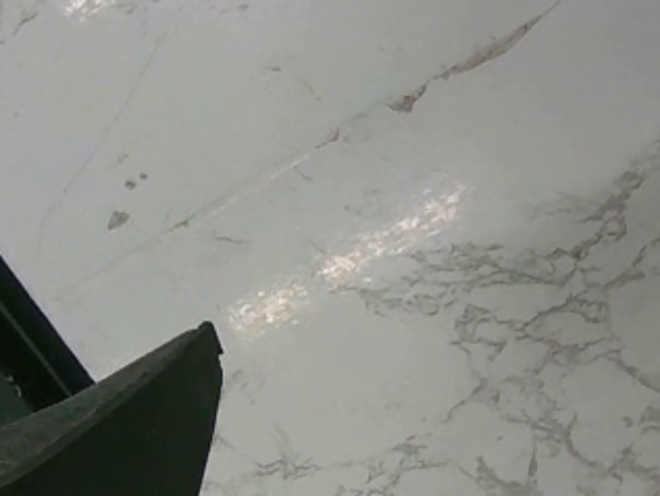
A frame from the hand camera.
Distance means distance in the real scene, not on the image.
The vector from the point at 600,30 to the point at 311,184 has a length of 10.5 cm.
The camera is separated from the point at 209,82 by 27.2 cm.
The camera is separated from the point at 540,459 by 28.7 cm.
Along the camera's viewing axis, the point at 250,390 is 30.6 cm out.
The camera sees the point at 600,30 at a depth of 23.6 cm.
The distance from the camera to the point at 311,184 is 27.4 cm.
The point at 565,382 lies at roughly 27.5 cm from the camera.
